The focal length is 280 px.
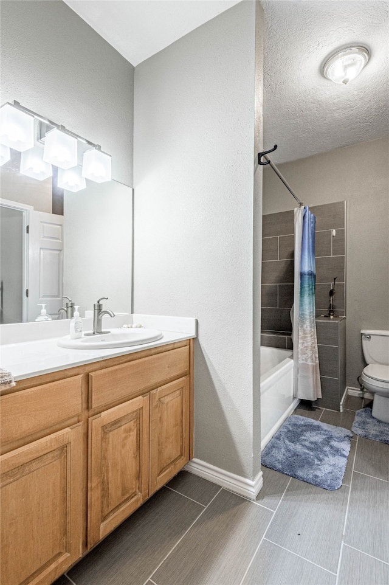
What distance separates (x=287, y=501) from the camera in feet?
4.65

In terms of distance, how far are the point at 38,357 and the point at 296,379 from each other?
2181 mm

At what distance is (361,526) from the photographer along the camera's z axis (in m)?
1.27

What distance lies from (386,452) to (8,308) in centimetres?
239

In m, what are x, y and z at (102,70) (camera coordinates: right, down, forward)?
(-0.56, -1.36, 1.73)

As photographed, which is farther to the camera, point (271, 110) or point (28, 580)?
point (271, 110)

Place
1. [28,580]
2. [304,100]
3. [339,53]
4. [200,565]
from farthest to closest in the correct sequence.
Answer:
[304,100] > [339,53] > [200,565] > [28,580]

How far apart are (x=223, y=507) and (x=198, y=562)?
317 mm

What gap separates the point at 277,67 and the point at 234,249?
1.40 meters

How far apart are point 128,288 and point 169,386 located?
0.77m

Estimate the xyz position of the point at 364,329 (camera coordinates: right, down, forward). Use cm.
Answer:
(166, 36, 274)

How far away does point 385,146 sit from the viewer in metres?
2.68

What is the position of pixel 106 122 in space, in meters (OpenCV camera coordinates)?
(-0.55, -1.06, 1.75)

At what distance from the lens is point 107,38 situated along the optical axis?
67.6 inches

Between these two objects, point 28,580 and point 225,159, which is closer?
point 28,580

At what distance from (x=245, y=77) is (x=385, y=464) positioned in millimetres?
2362

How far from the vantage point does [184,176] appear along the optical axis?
66.2 inches

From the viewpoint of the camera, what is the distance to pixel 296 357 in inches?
99.0

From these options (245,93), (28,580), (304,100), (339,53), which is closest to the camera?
(28,580)

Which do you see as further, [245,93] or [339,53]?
[339,53]

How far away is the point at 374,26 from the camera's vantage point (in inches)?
63.4

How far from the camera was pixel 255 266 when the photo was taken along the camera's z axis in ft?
4.85

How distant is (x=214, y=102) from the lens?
157 centimetres
